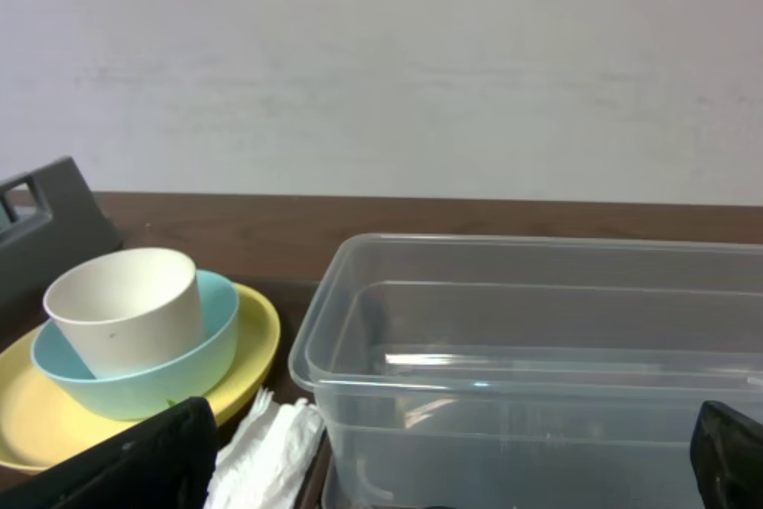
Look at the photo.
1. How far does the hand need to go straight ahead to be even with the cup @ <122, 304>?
Around 21.0 centimeters
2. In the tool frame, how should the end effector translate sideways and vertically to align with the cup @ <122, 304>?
22.1 centimeters to the left / 8.7 centimeters down
